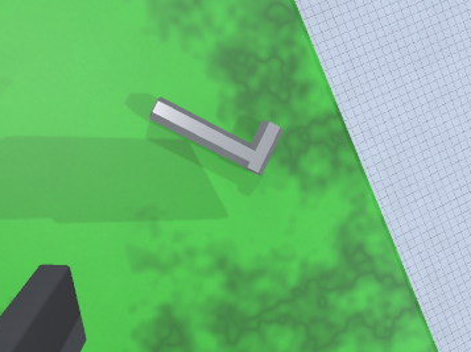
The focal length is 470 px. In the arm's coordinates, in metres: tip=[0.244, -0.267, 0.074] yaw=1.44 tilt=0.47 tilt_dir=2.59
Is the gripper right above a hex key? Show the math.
Hex key: at (218, 136)
Where the gripper would land: (275, 265)
Gap right in the image ~ -0.017 m
Gap up in the image ~ 0.036 m
Image right, in the arm's axes = (cos(yaw), sin(yaw)) = (cos(1.44), sin(1.44)) = (0.130, 0.991)
Image up, in the arm's axes = (-sin(yaw), cos(yaw)) = (-0.991, 0.130)
Move = gap right * image right + gap up * image up = -0.017 * (0.130, 0.991) + 0.036 * (-0.991, 0.130) = (-0.038, -0.012) m
New position = tip + move = (0.244, -0.267) + (-0.038, -0.012) = (0.206, -0.279) m
Distance to move = sqrt((-0.038)**2 + (-0.012)**2) = 0.040 m
Lined up (within 0.02 m)? 0.040 >= 0.02, so no
